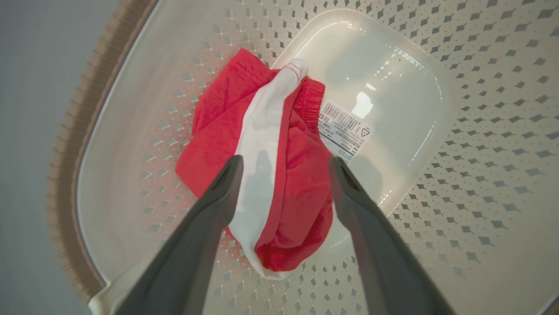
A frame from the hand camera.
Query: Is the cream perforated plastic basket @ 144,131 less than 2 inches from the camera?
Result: Nope.
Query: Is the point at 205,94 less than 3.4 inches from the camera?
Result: Nope.
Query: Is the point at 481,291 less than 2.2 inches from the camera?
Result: Nope.
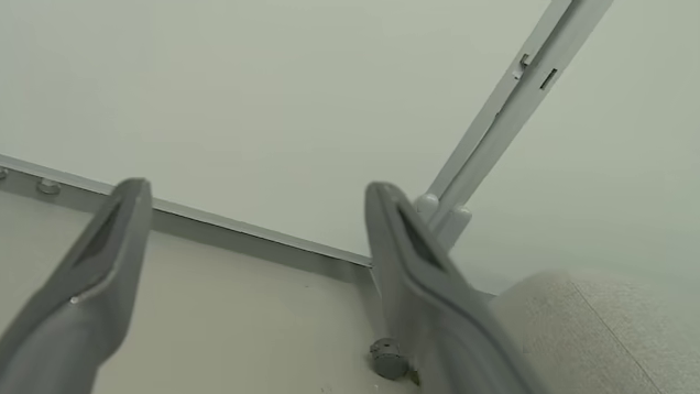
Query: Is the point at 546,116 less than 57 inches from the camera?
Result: Yep.
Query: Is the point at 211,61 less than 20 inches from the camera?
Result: Nope.
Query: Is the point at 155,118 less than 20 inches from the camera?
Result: Nope.
